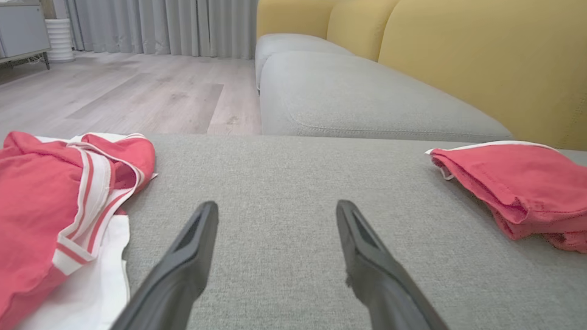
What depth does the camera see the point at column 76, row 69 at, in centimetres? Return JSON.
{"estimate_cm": 246.7}
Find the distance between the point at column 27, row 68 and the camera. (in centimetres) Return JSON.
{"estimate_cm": 240.9}
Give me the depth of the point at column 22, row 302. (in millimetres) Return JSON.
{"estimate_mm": 145}
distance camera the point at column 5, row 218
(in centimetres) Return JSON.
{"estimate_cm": 17.8}
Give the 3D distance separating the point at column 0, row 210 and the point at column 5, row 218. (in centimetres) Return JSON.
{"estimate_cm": 0.9}
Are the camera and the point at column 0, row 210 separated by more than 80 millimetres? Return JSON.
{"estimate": true}
